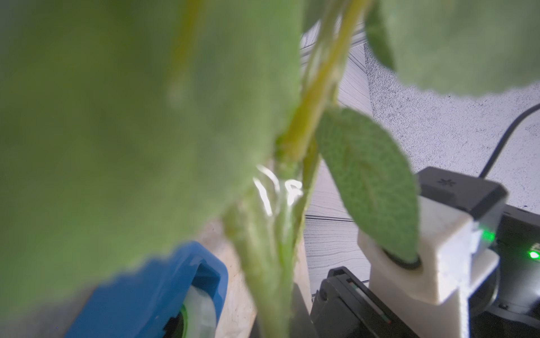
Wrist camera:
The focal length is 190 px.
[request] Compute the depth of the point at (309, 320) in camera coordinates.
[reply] That's 7 cm.
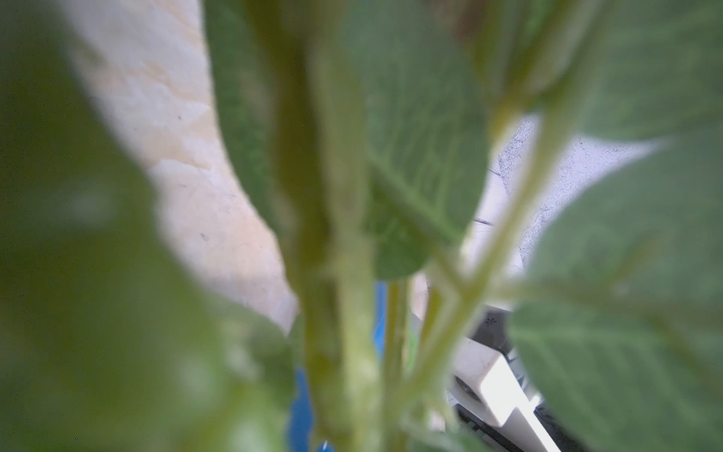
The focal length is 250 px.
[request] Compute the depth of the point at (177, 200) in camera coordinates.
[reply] That's 9 cm.
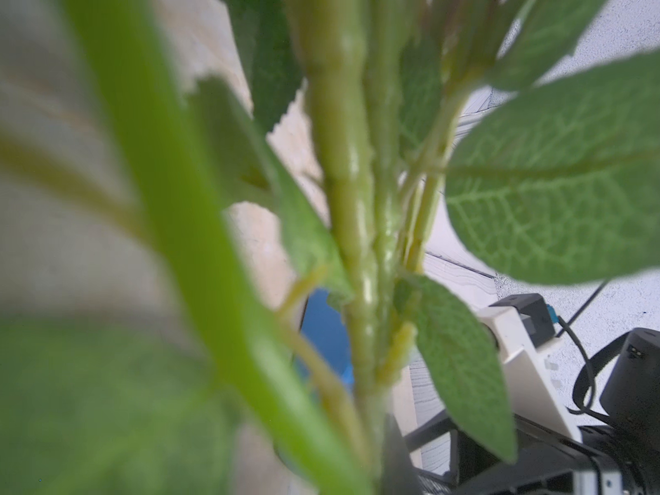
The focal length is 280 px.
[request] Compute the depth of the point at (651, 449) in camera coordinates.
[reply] That's 15 cm.
